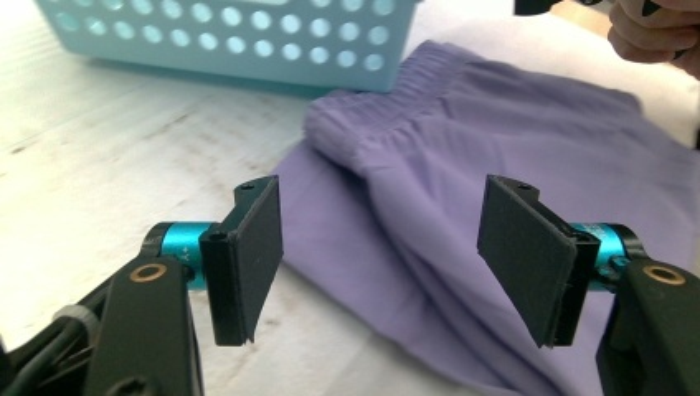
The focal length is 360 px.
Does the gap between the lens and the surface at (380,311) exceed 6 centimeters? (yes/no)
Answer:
Yes
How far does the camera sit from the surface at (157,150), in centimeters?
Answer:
18.4 centimeters
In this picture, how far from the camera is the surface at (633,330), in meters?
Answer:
0.061 meters
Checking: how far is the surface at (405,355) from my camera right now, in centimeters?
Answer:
13.8 centimeters
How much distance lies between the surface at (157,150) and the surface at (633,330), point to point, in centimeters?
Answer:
19.8 centimeters
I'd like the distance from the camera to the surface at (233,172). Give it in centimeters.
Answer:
18.3 centimeters
